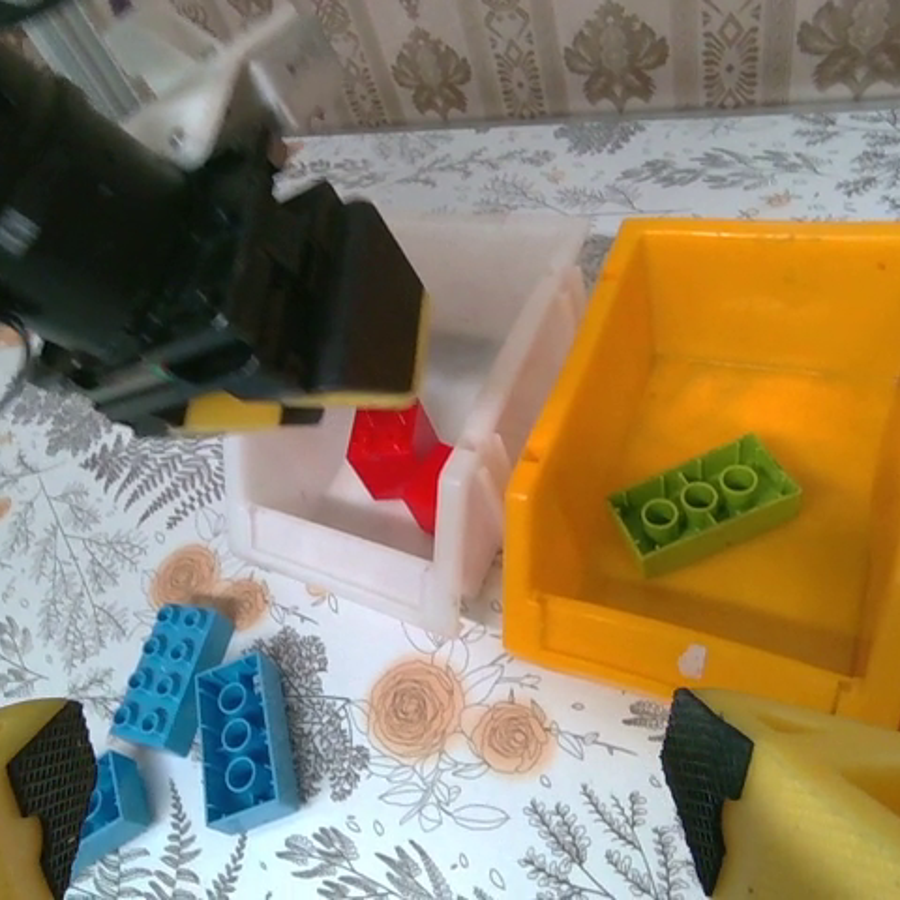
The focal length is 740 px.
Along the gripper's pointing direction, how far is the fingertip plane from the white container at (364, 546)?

7.3 in

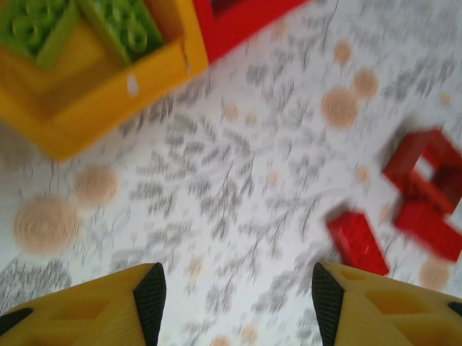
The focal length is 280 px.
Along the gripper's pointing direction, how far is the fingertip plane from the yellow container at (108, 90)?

4.1 in

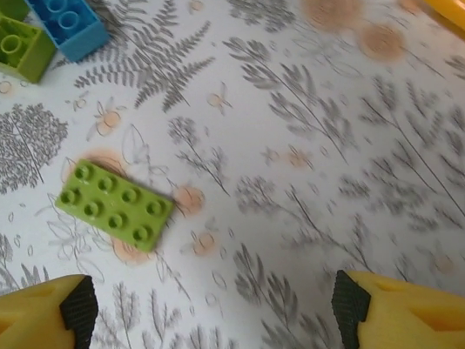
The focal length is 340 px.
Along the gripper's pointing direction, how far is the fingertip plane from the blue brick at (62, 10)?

6.6 in

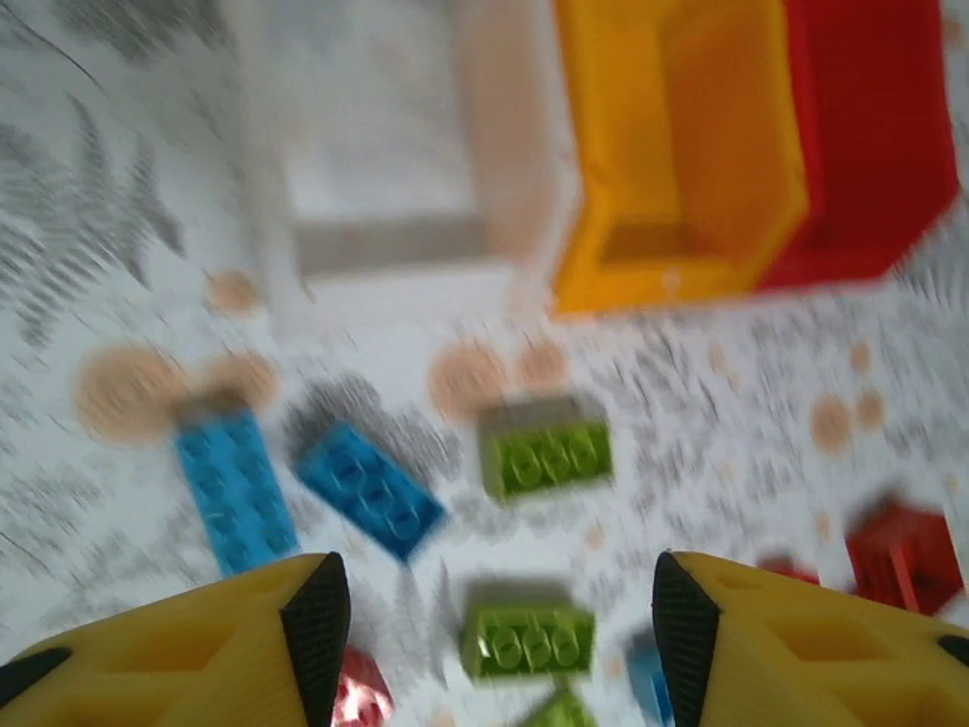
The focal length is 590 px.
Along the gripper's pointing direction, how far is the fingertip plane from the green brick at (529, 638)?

5.1 in

